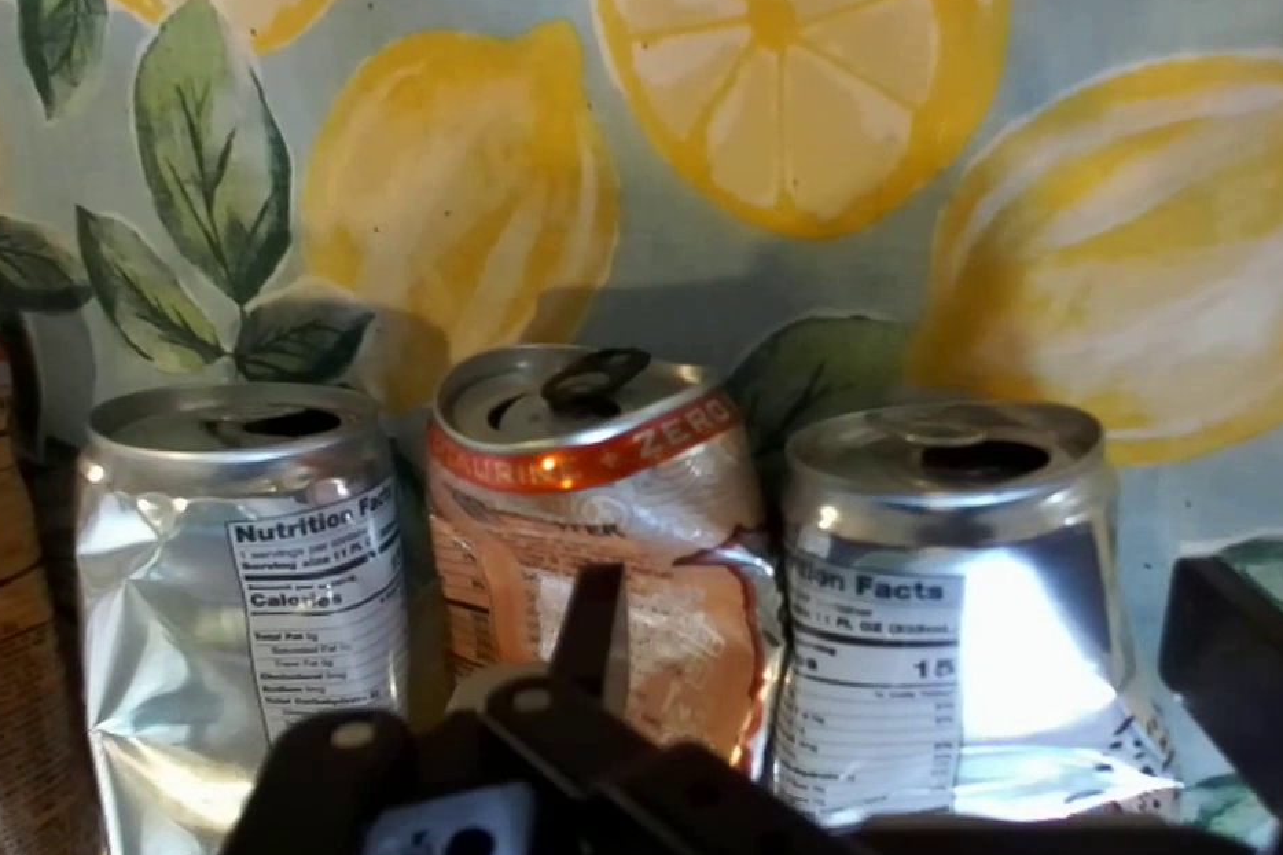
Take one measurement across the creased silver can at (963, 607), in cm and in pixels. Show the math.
Real size ≈ 5.5 cm
Endpoints: (788, 612), (1118, 603)
Size in pixels = sqrt((1118 - 788)^2 + (612 - 603)^2) = 330 px
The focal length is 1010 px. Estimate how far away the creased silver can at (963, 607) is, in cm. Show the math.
Depth = focal length * real size / size in pixels = 1010 * 5.5 / 330 = 16.8 cm
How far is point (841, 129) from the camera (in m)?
0.19
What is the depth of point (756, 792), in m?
0.09
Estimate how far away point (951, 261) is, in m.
0.19
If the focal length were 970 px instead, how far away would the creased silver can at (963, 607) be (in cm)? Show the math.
Depth = focal length * real size / size in pixels = 970 * 5.5 / 330 = 16.2 cm
